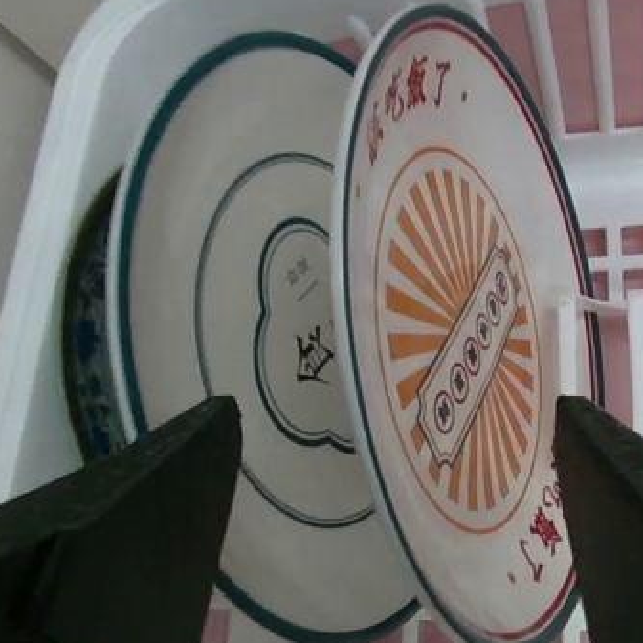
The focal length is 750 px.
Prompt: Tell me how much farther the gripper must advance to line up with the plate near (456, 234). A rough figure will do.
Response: 7 cm

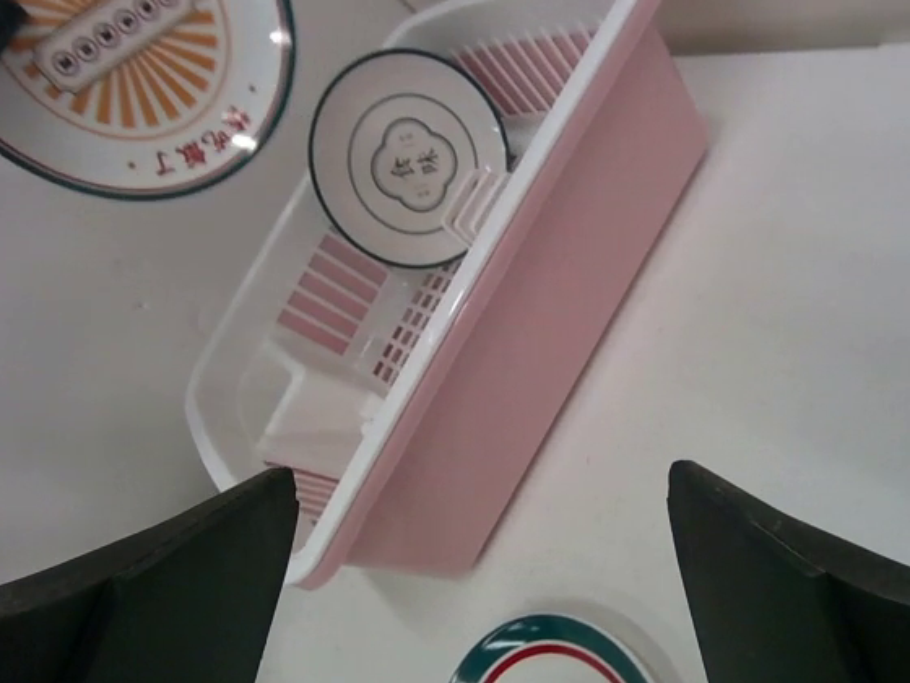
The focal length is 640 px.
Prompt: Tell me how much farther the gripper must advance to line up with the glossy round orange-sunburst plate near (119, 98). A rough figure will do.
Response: 27 cm

